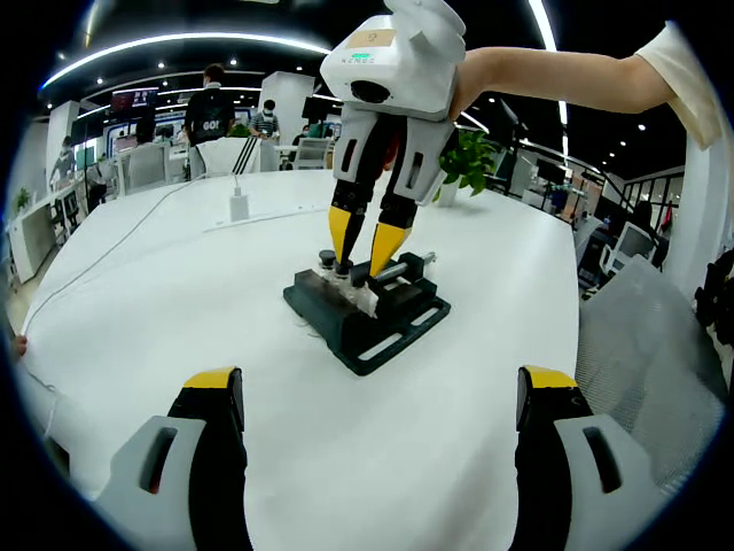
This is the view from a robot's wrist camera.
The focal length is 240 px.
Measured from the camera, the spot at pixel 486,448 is 13.1 centimeters away.
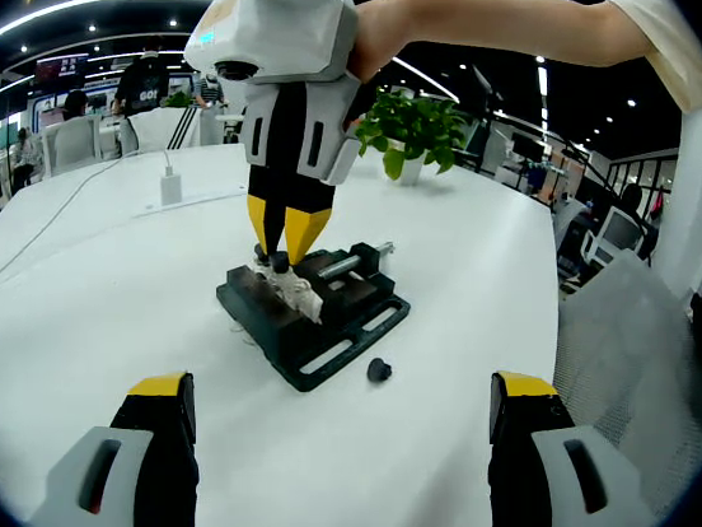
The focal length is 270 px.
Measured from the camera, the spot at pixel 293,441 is 14.0 centimeters away.
